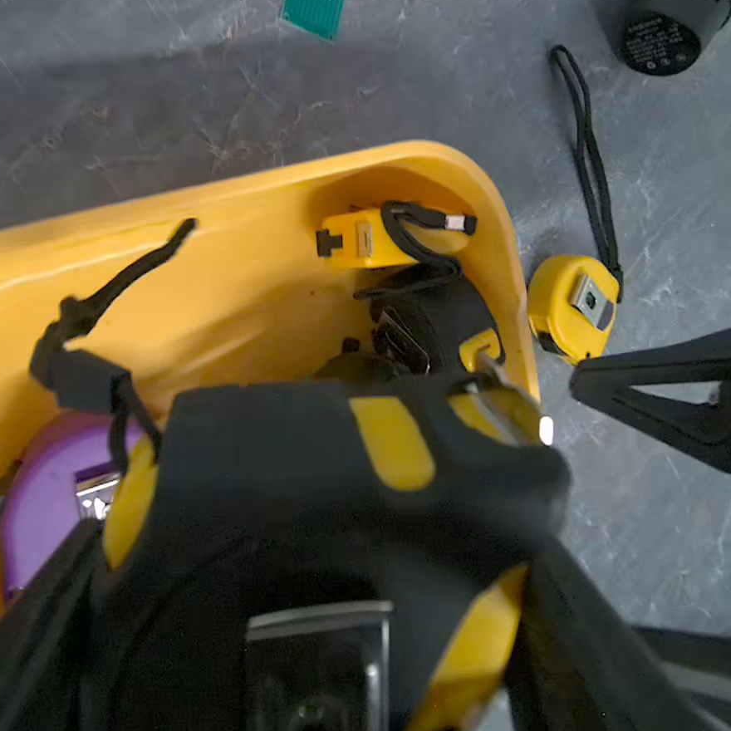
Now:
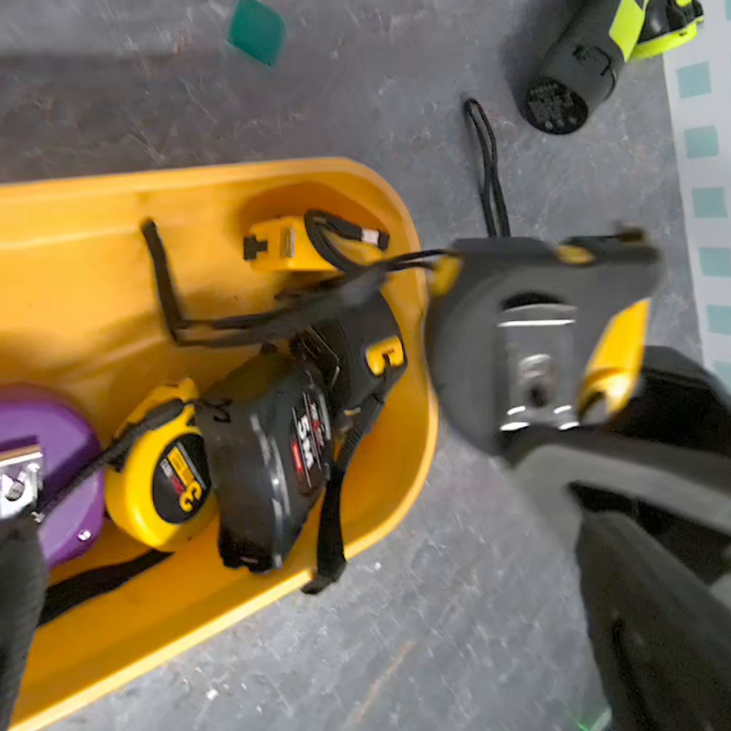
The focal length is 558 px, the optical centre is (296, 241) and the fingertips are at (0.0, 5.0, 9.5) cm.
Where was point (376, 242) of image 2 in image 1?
[462, 227]
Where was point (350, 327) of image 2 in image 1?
[439, 322]
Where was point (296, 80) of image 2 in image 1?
[361, 51]
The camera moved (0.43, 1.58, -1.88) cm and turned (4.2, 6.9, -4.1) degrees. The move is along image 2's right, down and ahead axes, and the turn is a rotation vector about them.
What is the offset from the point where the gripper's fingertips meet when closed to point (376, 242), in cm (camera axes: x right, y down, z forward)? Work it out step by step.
In image 1: (462, 227)
Lens distortion: small
Without the rotation = (462, 227) rotated by (-4.2, -6.9, 4.1) degrees = (390, 277)
Shift in y = 277 - 242 = 35 px
Pixels from centre = 277 - 241 = 36 px
Depth = (focal length * move down - pixels from centre * move ahead) / shift = (558 * 1.58 - 36 * (-1.88)) / 35 = (881.64 - (-67.68)) / 35 = 949.32 / 35 = 27.1 cm
Right of the camera = (x - centre x) * depth / focal length = (376 - 296) * 27.1 / 558 = 3.9 cm
Down from the camera = (y - centre y) * depth / focal length = (242 - 241) * 27.1 / 558 = 0.0 cm
Offset = (right, down, depth) - fingertips = (3.9, 0.0, 27.1) - (0.0, 5.0, 9.5) = (3.9, -5.0, 17.6) cm
Would closing now pinch that exact spot? no
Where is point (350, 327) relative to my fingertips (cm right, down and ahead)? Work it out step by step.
In image 1: (439, 322)
Lens distortion: small
Without the rotation = (439, 322) rotated by (-4.2, -6.9, 4.1) degrees = (363, 370)
Shift in y = 370 - 327 = 43 px
Pixels from centre = 370 - 241 = 129 px
Depth = (focal length * move down - pixels from centre * move ahead) / shift = (558 * 1.58 - 129 * (-1.88)) / 43 = (881.64 - (-242.52)) / 43 = 1124.16 / 43 = 26.1 cm
Right of the camera: about 2.5 cm
Down from the camera: about 3.8 cm
Offset = (right, down, depth) - fingertips = (2.5, 3.8, 26.1) - (0.0, 5.0, 9.5) = (2.5, -1.2, 16.6) cm
Would closing now pinch that exact spot? no
